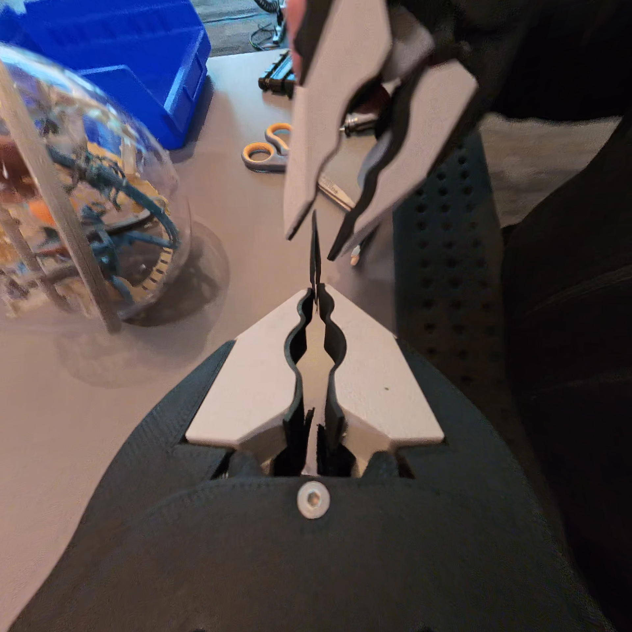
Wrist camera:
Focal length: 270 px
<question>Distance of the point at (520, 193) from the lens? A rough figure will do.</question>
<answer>That's 1.19 m.</answer>
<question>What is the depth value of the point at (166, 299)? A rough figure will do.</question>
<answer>Close to 0.29 m.</answer>
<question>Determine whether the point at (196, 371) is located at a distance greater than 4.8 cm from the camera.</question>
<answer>Yes</answer>
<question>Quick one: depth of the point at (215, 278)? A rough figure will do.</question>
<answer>Around 0.29 m.</answer>
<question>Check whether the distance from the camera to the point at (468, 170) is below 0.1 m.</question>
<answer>No</answer>
